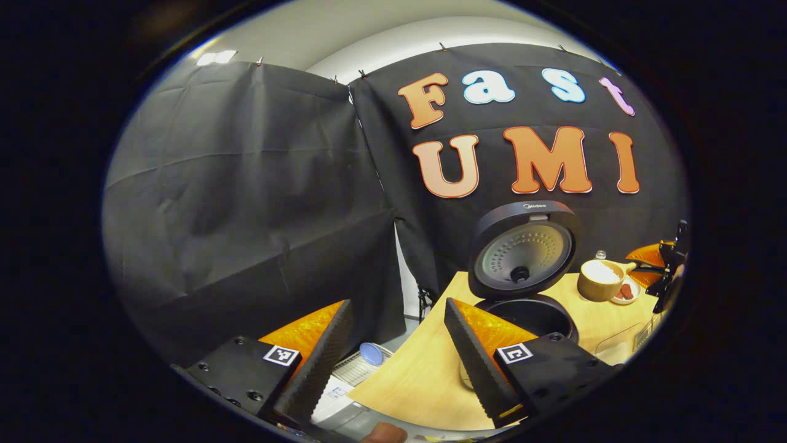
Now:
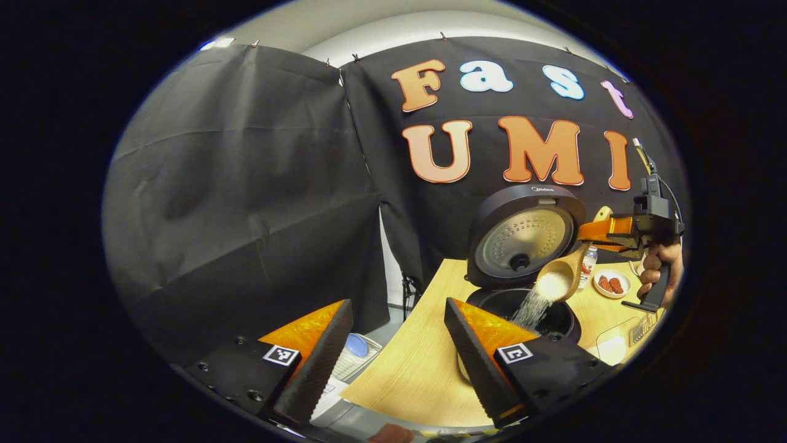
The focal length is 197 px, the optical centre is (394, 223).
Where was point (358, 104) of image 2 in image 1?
[368, 122]
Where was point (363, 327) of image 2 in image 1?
[380, 337]
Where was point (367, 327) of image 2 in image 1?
[383, 337]
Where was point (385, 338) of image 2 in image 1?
[397, 346]
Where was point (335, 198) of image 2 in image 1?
[351, 215]
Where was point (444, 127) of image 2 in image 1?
[451, 142]
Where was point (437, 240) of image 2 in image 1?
[451, 253]
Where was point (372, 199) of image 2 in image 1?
[387, 215]
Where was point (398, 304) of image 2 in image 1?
[415, 315]
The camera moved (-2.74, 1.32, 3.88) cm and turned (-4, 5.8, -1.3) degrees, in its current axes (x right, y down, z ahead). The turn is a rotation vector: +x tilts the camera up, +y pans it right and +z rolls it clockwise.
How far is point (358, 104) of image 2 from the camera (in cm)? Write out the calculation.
Match in image 1: (368, 122)
Lens distortion: too large to triangulate
Depth ≈ 89.7 cm
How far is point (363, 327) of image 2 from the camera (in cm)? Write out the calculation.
Match in image 1: (380, 337)
Lens distortion: too large to triangulate
Depth ≈ 109.9 cm
